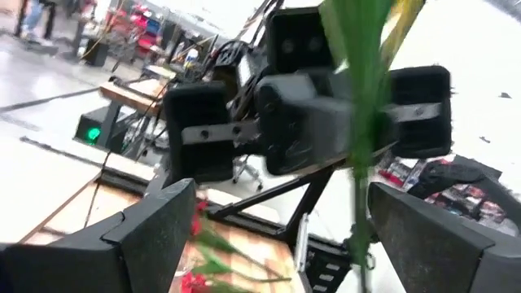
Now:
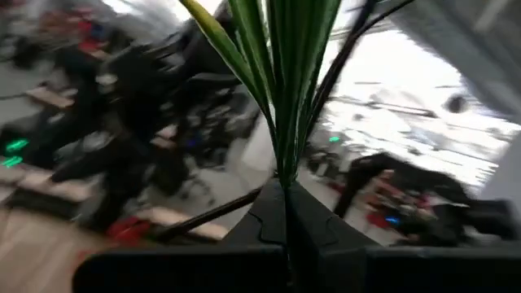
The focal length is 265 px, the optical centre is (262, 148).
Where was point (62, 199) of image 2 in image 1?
[134, 179]
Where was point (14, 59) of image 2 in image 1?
[86, 57]
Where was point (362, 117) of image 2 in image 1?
hidden
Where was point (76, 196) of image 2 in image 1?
[145, 176]
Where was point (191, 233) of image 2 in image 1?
[244, 212]
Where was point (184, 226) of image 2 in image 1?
[237, 206]
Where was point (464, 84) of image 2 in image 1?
out of view
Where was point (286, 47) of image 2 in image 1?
moved
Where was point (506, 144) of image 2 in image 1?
out of view
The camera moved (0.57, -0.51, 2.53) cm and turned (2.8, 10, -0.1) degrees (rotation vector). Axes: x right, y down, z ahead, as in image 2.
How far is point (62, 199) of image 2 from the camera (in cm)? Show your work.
In image 1: (134, 179)
Lens distortion: small
With the camera's turn undone = (134, 179) rotated by (-2.8, -10, 0.1) degrees = (70, 196)
Shift in x = 70 - 62 = 8 px, too small to triangulate
Estimated depth ≈ 62.0 cm
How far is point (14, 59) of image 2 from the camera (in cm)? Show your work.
In image 1: (86, 57)
Lens distortion: small
With the camera's turn undone = (86, 57) rotated by (-2.8, -10, 0.1) degrees = (14, 59)
Shift in x = 14 - 14 = 0 px, too small to triangulate
Estimated depth ≈ 397.5 cm
